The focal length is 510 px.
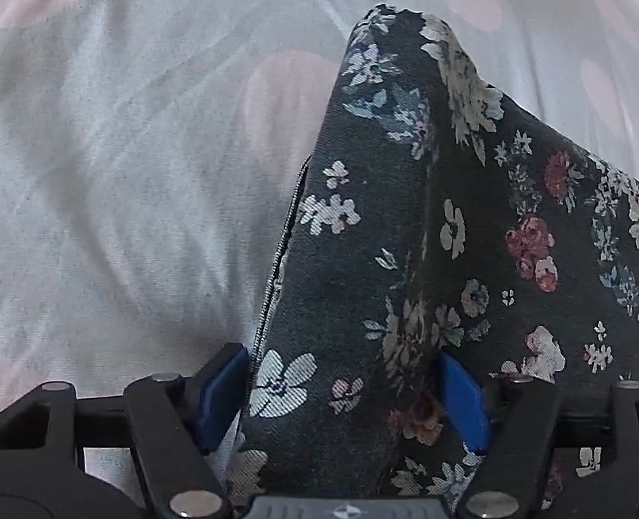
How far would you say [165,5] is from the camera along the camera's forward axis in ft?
0.588

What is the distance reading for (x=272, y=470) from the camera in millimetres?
108

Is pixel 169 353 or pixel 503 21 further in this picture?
pixel 503 21

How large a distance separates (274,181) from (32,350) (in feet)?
0.330

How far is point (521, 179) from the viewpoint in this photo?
0.182m

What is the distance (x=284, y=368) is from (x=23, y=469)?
62 millimetres

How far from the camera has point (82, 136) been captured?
0.150 metres

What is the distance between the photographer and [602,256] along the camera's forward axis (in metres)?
0.205

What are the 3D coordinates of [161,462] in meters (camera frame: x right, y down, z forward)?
(-0.025, 0.031, 0.071)

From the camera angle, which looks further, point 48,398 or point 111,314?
point 111,314

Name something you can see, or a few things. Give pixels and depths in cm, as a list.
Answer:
- bed sheet [38, 125]: 14.3 cm
- folded dark floral garment [479, 246]: 16.2 cm

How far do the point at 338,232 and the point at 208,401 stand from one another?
0.161 ft

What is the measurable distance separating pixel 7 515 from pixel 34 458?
14 millimetres

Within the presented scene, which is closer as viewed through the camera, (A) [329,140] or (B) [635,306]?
(A) [329,140]

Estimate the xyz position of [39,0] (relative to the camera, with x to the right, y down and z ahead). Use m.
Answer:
(-0.110, -0.097, 0.153)

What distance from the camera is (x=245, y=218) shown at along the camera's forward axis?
169 millimetres

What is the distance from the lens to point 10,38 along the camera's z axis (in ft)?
0.473

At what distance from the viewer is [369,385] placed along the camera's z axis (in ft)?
0.365
